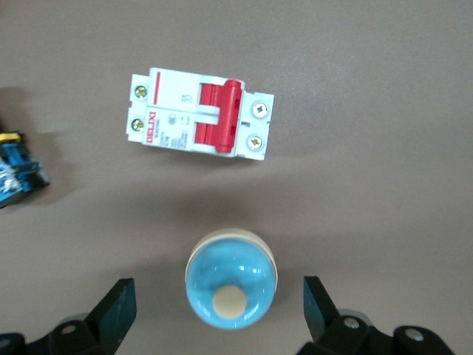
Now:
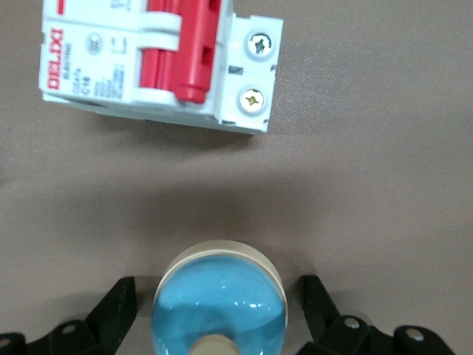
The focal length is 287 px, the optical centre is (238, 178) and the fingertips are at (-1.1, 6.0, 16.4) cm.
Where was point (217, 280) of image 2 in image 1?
[231, 254]
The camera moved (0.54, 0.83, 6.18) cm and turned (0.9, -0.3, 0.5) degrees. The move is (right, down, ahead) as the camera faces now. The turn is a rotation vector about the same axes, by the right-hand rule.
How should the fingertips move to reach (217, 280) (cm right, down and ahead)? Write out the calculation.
Match in image 1: (231, 254)
Lens distortion: small
Corrected for the turn = (231, 254) rotated by (-0.9, 0.3, -0.5) degrees = (233, 259)
Disparity in y = 259 − 280 = -21 px
Pixels from centre = 259 − 178 = 81 px
Depth = (focal length × move down − pixels from centre × move ahead) / disparity = (287 × 0.83 − 81 × 6.18) / (-21) = (238.21 − 500.58) / (-21) = -262.37 / (-21) = 12.5 cm
Right of the camera = (x − centre x) × depth / focal length = (217 − 238) × 12.5 / 287 = -0.9 cm
Down from the camera = (y − centre y) × depth / focal length = (280 − 178) × 12.5 / 287 = 4.4 cm
Offset = (right, down, depth) − fingertips = (-0.9, 4.4, 12.5) − (-1.1, 6.0, 16.4) = (0.2, -1.6, -3.9) cm
Between the fingers? no
